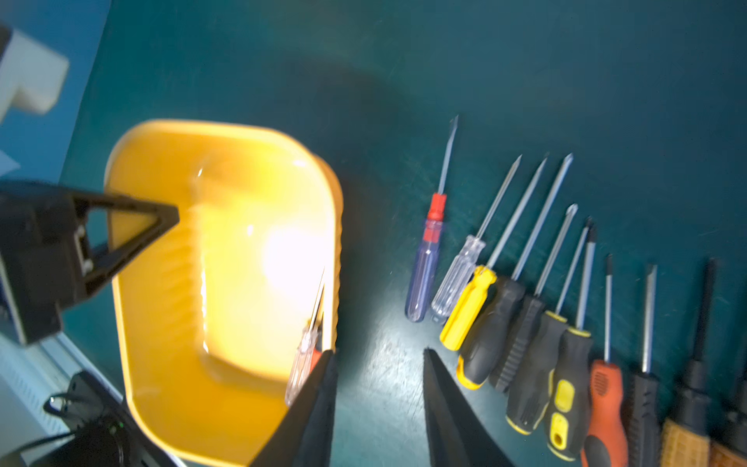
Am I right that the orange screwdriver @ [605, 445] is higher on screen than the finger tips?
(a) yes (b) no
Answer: (b)
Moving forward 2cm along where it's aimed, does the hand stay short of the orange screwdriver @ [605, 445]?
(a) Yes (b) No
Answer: (a)
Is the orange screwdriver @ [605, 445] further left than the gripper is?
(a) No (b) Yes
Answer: (a)
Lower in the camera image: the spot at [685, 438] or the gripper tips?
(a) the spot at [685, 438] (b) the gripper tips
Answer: (a)
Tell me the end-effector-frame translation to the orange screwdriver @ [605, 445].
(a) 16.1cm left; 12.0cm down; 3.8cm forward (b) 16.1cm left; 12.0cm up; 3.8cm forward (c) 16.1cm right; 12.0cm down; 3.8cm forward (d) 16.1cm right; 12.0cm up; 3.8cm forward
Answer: (c)
